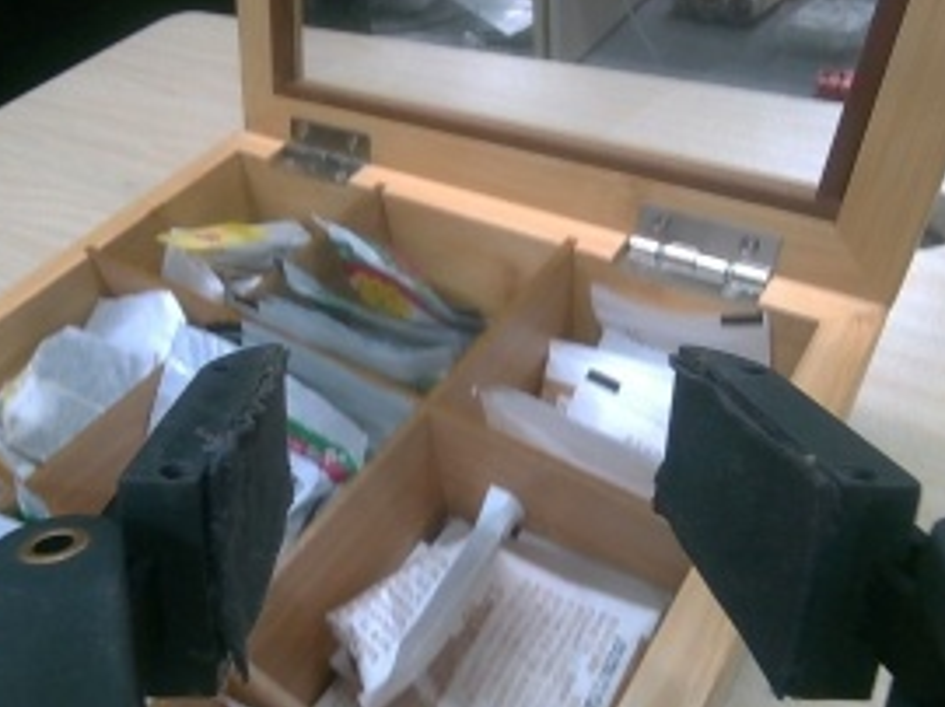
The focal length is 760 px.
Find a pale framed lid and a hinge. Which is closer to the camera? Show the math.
Pale framed lid: pixel (516, 127), depth ≈ 23.1 cm
Hinge: pixel (684, 250), depth ≈ 20.4 cm
Depths: 20.4 < 23.1
Closer: hinge
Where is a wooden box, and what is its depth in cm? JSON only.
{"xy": [505, 197], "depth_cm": 23.3}
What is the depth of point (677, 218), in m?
0.20
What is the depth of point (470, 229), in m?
0.23
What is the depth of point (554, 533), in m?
0.18
